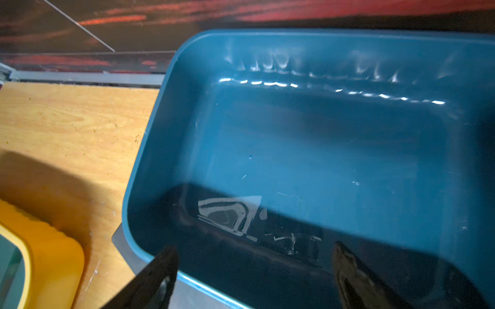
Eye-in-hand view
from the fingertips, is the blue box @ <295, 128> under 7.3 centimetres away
No.
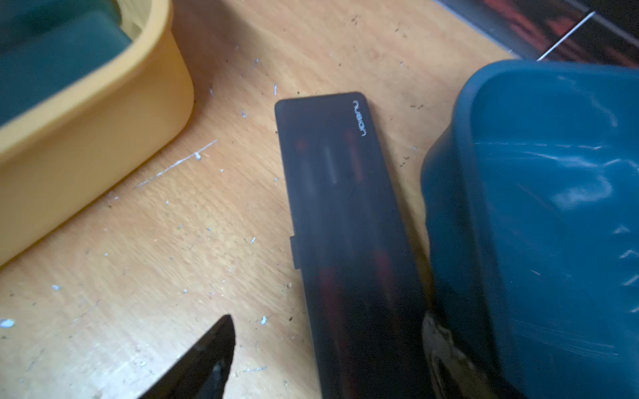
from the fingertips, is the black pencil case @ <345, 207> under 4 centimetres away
No.
